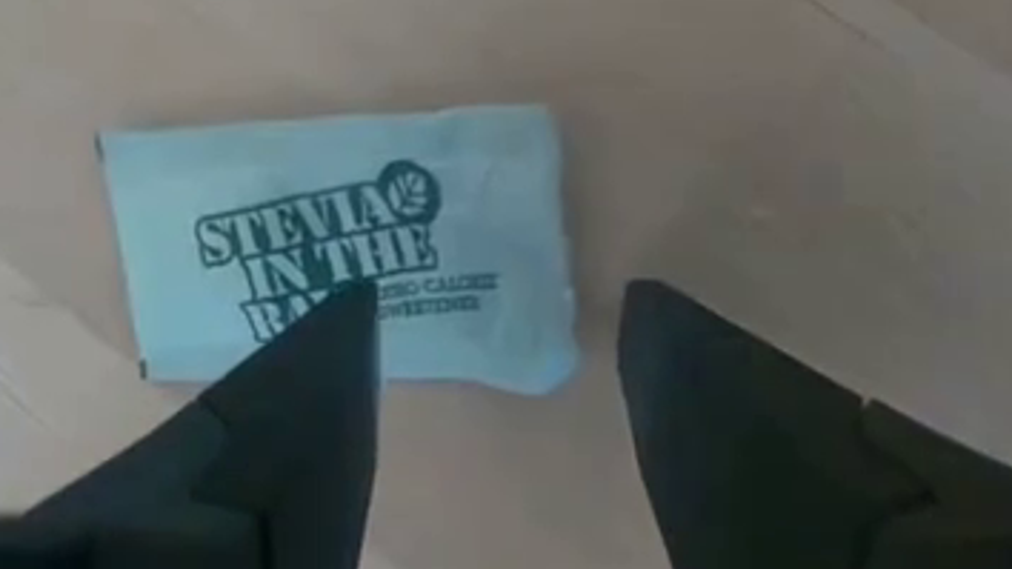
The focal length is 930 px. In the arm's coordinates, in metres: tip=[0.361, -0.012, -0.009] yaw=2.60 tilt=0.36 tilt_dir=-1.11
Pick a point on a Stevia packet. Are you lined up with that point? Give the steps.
Stevia packet: pixel (341, 247)
Spot straight below the gripper: (522, 332)
Gap right in the image: about -0.023 m
Gap up in the image: about 0.009 m
Image right, in the arm's axes = (cos(yaw), sin(yaw)) = (cos(2.60), sin(2.60)) = (-0.857, 0.516)
Image up, in the arm's axes = (-sin(yaw), cos(yaw)) = (-0.516, -0.857)
Move = gap right * image right + gap up * image up = -0.023 * (-0.857, 0.516) + 0.009 * (-0.516, -0.857) = (0.015, -0.020) m
Target = tip + move = (0.361, -0.012) + (0.015, -0.020) = (0.376, -0.032) m
Distance to move = sqrt(0.015^2 + (-0.020)^2) = 0.025 m
Lined up (within 0.02 m)? 0.025 >= 0.02, so no
